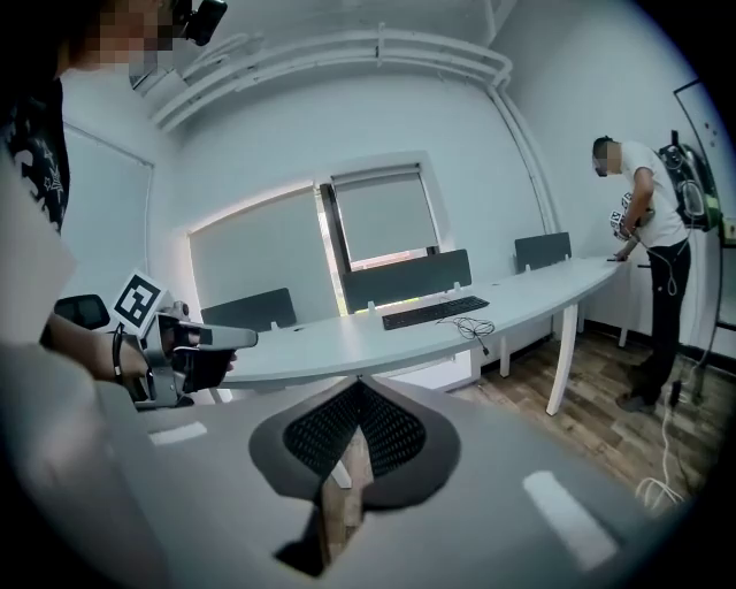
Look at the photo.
Input: Find the distance between the keyboard at pixel (435, 310) and the camera. Tell me briefly.
Output: Roughly 68.6 cm.
Input: Which is the far one, the point at (469, 298) or the point at (227, 284)? Tell me briefly.
Output: The point at (227, 284), by depth.
Input: I want to know how far the point at (352, 132) is from the camera. Tell me briefly.
Output: 96.2 cm or so.
Input: How far do you reckon the keyboard at pixel (435, 310) is from the point at (345, 196)? Answer in a sentence.
Output: I'd say 102.4 cm.
Input: How far from the camera would you say the point at (291, 274) is? Answer in a sentence.
Output: I'd say 115.2 cm.
